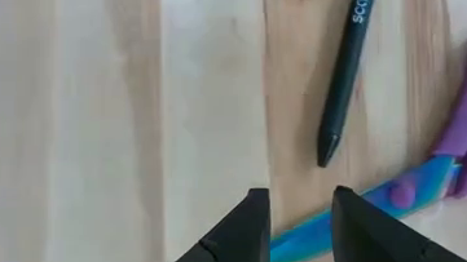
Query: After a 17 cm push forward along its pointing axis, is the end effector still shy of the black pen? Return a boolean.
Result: false
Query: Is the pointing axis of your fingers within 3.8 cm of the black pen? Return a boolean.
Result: true
